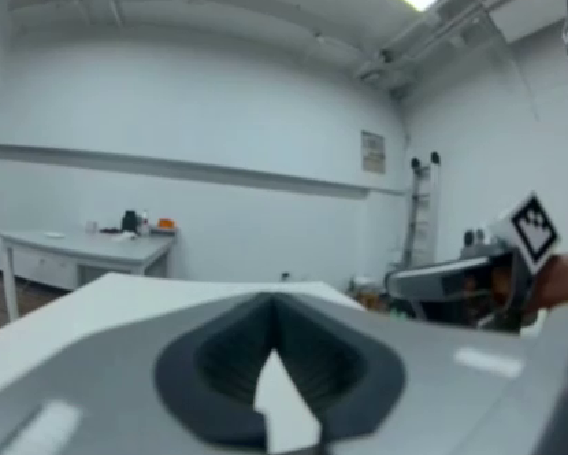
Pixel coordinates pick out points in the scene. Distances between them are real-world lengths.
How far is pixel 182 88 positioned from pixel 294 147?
138.5 centimetres

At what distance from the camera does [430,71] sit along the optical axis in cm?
211.3

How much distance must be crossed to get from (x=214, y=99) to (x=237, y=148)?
1.982ft

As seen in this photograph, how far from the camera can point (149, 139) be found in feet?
5.39

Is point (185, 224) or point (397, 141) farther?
point (397, 141)

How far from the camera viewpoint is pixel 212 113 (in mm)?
1823

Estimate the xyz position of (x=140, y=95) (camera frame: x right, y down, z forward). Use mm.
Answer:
(-1474, -1298, 1542)

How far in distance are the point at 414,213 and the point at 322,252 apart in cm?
145.0

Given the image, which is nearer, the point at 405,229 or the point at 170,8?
the point at 170,8

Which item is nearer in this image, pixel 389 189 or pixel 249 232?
pixel 249 232

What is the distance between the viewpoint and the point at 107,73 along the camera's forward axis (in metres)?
1.37

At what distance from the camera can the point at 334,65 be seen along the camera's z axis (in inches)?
90.01

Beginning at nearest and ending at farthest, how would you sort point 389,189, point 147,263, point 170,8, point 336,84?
point 147,263 < point 170,8 < point 336,84 < point 389,189

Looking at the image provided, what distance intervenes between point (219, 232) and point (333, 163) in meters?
1.51

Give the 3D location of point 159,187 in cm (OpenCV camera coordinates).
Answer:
(-124.1, -36.9, 182.1)

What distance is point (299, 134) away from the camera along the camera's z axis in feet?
7.12

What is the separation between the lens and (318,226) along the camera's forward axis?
8.040 feet

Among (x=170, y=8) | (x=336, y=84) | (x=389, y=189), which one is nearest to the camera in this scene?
(x=170, y=8)

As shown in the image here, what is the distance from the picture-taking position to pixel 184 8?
1.32 m

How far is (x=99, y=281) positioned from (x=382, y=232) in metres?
2.98

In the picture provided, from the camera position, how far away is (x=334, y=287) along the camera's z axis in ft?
8.52

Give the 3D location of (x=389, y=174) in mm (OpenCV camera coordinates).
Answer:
(1496, -701, 2684)

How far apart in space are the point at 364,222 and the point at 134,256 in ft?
8.39
